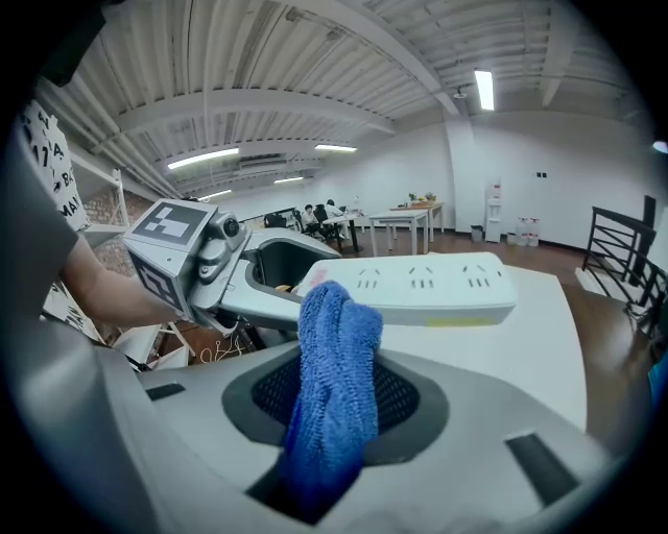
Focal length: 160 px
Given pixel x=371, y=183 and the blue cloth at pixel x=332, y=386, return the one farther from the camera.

pixel x=371, y=183

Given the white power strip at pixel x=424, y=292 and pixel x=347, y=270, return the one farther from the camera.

pixel x=347, y=270

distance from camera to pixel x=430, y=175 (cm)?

309.1 cm

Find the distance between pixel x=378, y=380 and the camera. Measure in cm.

7.2 cm

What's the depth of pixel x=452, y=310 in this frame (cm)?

8.7 cm

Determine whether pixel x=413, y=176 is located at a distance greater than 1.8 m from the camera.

yes

